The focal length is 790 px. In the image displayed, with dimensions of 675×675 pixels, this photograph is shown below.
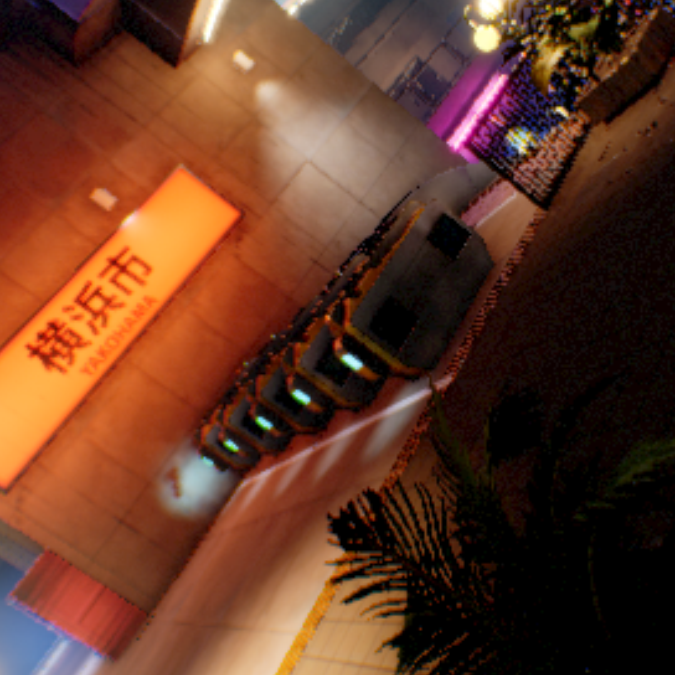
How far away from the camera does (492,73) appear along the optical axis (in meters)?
26.5

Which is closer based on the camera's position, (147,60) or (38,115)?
(38,115)

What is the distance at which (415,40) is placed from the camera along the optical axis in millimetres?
53155

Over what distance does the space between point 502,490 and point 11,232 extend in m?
12.7

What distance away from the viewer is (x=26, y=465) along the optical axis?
14.2 meters

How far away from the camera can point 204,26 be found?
16.7 meters

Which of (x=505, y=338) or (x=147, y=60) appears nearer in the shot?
(x=505, y=338)

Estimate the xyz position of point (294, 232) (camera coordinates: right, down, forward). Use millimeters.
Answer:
(-841, -2357, 17306)

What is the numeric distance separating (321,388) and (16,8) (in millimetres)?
11134

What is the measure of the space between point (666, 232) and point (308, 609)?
432cm

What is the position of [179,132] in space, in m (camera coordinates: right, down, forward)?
(-3.22, -4.40, 17.04)

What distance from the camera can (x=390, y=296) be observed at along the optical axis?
8.60 metres

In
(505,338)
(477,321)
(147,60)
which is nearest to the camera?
(505,338)

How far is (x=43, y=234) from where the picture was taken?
1553cm

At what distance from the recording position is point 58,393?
48.2ft

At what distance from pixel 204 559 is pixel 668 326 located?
33.7 ft

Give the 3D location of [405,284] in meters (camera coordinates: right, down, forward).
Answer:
(0.79, -0.62, 8.70)

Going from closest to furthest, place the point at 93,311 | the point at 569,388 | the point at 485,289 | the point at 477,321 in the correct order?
the point at 569,388 < the point at 477,321 < the point at 485,289 < the point at 93,311

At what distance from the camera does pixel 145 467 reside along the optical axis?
49.3 feet

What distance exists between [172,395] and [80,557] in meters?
3.07

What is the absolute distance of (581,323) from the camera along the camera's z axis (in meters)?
5.69

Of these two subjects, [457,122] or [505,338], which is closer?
[505,338]

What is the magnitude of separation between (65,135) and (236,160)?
3.36 meters
